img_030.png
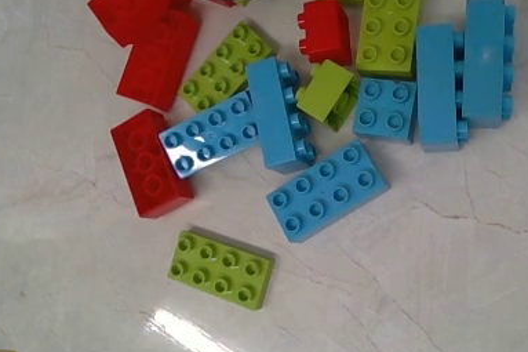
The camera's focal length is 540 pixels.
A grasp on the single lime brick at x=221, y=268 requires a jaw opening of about four centimetres.
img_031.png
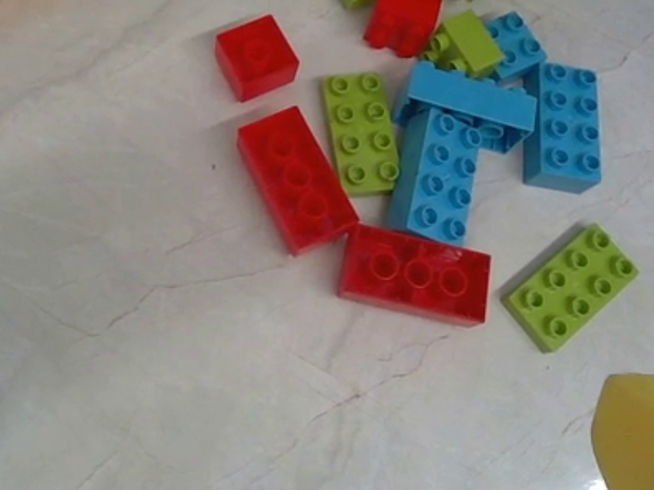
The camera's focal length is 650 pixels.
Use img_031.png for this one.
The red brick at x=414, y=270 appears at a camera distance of twenty-nine centimetres.
